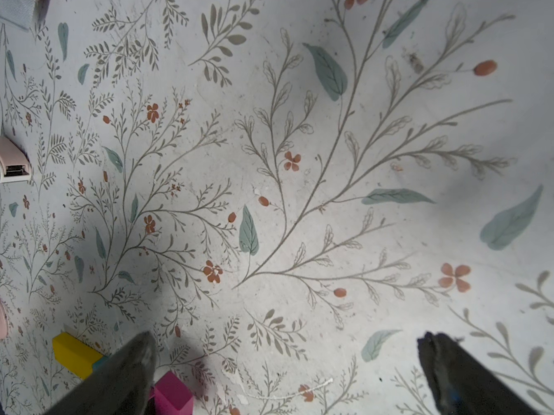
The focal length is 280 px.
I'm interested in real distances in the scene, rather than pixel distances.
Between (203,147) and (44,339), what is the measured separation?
42.3cm

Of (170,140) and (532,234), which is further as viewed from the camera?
(170,140)

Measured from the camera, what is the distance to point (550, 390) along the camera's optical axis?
123 millimetres

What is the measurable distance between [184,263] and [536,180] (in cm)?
23.4

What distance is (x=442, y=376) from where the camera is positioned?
0.09 metres

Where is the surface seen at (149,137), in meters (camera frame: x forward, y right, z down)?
(0.230, -0.102, -0.054)

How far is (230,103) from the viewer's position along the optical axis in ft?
0.60

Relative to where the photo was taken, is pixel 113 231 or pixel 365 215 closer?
pixel 365 215

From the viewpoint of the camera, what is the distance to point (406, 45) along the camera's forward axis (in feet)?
0.41

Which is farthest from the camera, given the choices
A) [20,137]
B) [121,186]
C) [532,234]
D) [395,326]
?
[20,137]

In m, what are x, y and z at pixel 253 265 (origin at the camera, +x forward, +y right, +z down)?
(0.201, -0.016, 0.038)

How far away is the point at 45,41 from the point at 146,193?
7.34 inches

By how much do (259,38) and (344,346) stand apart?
0.18 m

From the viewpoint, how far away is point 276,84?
0.533ft

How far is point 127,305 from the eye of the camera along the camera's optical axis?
29.8 centimetres

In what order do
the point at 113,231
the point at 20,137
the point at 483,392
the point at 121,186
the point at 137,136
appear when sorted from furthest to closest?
the point at 20,137 → the point at 113,231 → the point at 121,186 → the point at 137,136 → the point at 483,392

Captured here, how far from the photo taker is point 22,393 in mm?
535

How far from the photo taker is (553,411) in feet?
0.41

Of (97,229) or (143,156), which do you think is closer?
(143,156)

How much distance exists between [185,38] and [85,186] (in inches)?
7.40

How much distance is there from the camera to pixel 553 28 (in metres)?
0.10

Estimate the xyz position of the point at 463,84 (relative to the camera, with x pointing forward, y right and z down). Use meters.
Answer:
(0.115, 0.083, -0.051)

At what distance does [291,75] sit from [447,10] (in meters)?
0.08
